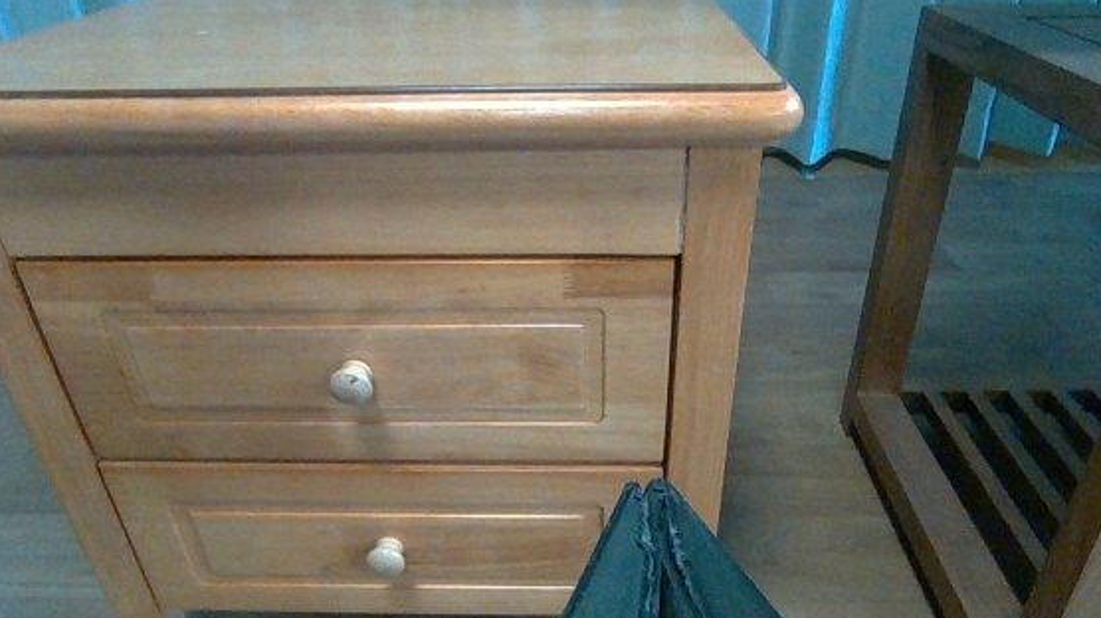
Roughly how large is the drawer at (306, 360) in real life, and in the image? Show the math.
True size ≈ 36.5 cm
Opposite edges: (54, 360), (668, 360)
Size in the image = 668 - 54 = 614 px
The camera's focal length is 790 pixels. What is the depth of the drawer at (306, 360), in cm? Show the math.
Distance from the camera = focal length * true size / size in the image = 790 * 36.5 / 614 = 47.0 cm
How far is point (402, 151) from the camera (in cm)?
39.5
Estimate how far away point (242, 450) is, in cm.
50.4
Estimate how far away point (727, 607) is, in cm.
7.5
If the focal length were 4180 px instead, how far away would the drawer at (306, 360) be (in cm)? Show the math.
Distance from the camera = focal length * true size / size in the image = 4180 * 36.5 / 614 = 248.5 cm
